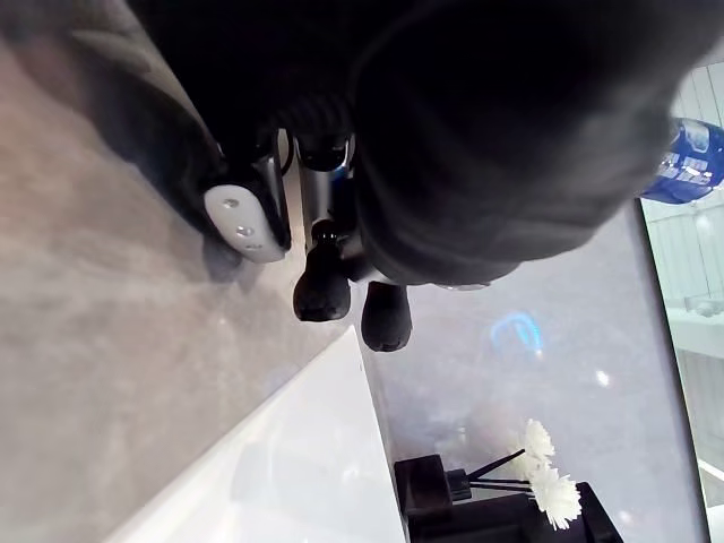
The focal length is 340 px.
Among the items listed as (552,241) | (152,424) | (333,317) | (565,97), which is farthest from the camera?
(333,317)

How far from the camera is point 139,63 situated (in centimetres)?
7.6

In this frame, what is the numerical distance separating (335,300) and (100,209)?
0.063 meters

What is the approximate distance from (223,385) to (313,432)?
0.476ft

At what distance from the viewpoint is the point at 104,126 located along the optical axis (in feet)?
0.215

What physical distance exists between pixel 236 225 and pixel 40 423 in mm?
59

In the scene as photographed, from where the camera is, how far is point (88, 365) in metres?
0.074

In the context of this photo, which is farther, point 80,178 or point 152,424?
point 152,424

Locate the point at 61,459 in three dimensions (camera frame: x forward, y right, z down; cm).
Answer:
(6.3, -5.7, 3.2)

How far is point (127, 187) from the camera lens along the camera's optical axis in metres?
0.070

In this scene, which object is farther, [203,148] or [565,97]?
[203,148]

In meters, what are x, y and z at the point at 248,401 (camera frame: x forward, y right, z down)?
(0.111, -0.040, 0.038)

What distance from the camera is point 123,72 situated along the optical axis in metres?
0.071

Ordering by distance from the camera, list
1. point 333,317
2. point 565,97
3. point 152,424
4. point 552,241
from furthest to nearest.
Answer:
point 333,317
point 152,424
point 552,241
point 565,97

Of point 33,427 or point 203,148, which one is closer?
point 33,427

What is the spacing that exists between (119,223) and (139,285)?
0.026 metres

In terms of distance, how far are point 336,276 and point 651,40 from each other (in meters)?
0.089

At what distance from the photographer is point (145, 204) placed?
0.248ft

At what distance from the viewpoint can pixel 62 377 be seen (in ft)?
0.227

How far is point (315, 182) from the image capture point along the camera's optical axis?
11.1cm

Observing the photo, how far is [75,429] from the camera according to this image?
0.227 feet

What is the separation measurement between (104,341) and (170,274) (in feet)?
0.096

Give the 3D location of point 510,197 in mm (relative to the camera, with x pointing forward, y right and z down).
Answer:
(52, 21, -13)
